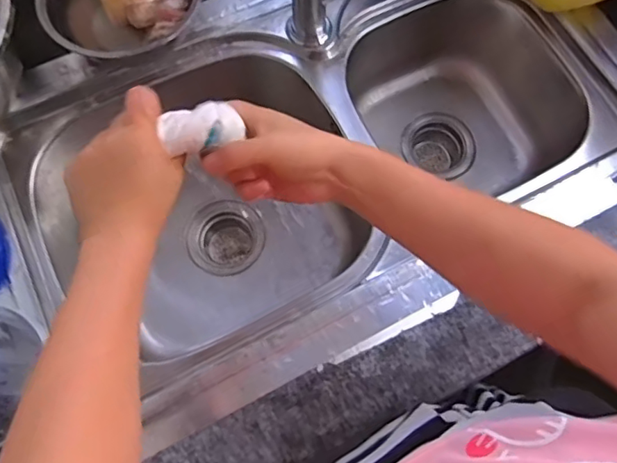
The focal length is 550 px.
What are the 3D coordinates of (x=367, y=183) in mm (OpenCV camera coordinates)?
(46, -38, 422)

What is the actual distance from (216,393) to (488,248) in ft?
1.00

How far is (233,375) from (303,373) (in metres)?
0.07

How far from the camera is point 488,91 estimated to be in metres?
0.81

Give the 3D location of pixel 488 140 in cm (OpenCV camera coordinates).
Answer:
(27.4, -13.8, 82.3)

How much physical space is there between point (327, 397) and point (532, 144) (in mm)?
501

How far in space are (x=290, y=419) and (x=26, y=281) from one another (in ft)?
0.98

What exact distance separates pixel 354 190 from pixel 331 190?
0.02 metres

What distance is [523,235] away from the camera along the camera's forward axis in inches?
14.62

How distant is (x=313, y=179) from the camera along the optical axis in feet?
1.44

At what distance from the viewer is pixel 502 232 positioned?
14.84 inches

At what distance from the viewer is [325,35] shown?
683 millimetres

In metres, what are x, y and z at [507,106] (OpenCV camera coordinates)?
(0.299, -0.187, 0.808)

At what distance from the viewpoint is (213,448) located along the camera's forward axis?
1.735ft

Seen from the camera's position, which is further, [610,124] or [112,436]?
[610,124]

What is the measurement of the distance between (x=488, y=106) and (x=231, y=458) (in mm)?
597

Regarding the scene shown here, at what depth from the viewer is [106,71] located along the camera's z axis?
642mm

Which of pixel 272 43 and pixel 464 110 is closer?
pixel 272 43

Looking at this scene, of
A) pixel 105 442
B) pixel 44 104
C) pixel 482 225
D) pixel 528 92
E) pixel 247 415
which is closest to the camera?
pixel 105 442

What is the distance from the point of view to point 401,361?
0.56 metres

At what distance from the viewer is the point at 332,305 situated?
569mm

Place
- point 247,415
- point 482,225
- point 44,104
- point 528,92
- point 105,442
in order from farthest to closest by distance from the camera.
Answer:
point 528,92 → point 44,104 → point 247,415 → point 482,225 → point 105,442

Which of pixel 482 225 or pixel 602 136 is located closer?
pixel 482 225
